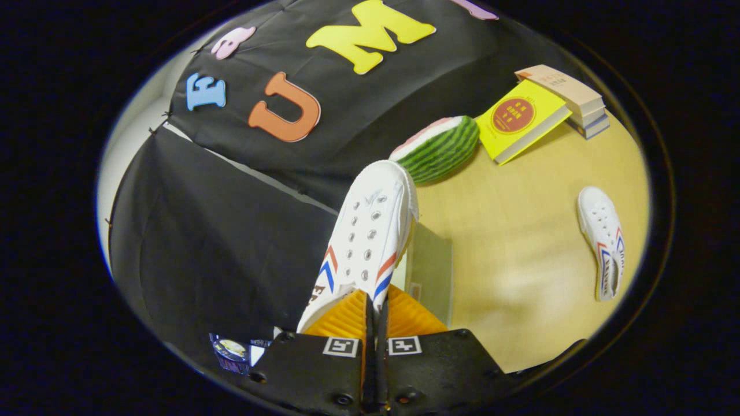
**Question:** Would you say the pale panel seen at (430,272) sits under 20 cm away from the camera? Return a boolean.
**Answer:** false

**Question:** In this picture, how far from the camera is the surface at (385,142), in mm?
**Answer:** Looking through the camera, the surface at (385,142) is about 691 mm away.

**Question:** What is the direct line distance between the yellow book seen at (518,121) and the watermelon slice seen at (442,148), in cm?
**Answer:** The vector from the yellow book seen at (518,121) to the watermelon slice seen at (442,148) has a length of 22.1 cm.

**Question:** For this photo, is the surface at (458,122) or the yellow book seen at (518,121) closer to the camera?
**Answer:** Comparing the surface at (458,122) and the yellow book seen at (518,121), the smaller distance from the camera belongs to the yellow book seen at (518,121).

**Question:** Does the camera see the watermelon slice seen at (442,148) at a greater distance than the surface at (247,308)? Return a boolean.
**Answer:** false

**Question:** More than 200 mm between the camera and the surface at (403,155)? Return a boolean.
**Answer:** true

